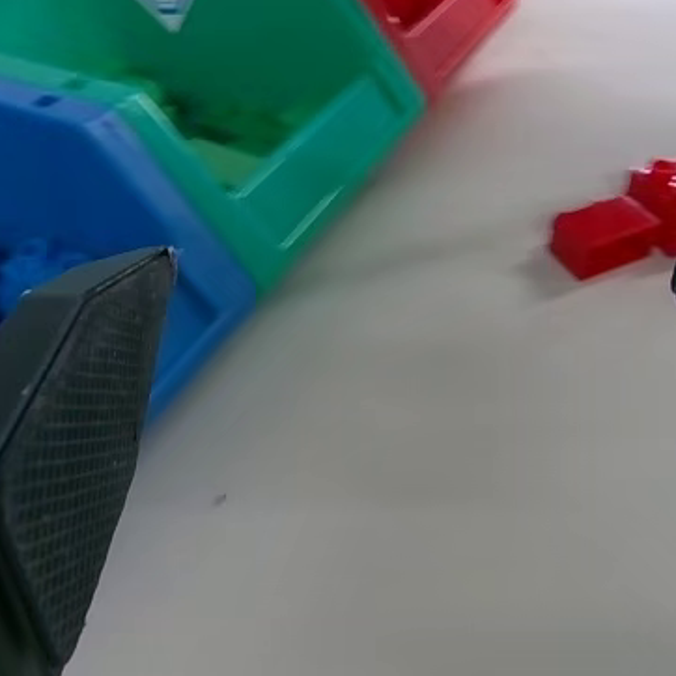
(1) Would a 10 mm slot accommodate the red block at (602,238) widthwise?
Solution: Nope.
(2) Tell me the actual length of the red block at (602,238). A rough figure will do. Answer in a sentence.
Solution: The maximum extent of the red block at (602,238) is roughly 35 mm.
